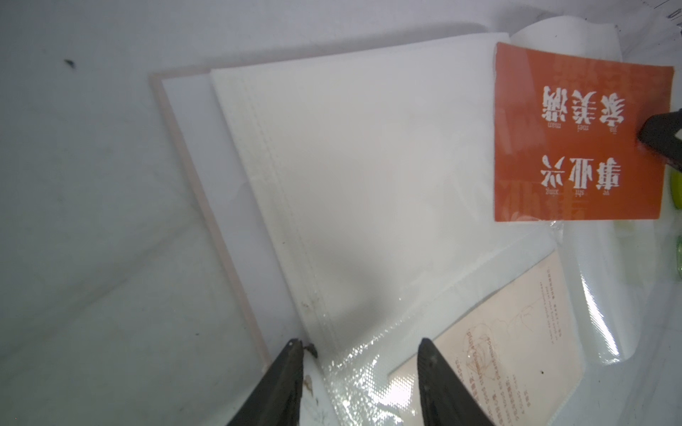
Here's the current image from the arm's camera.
the orange card at (576,169) lateral displacement relative to the gripper ... Right 14 centimetres.
the orange card at (576,169) forward offset from the fingertips along the approach axis ... 9 centimetres.
Cam view up-or-down from the gripper axis for the orange card at (576,169) ... Up.
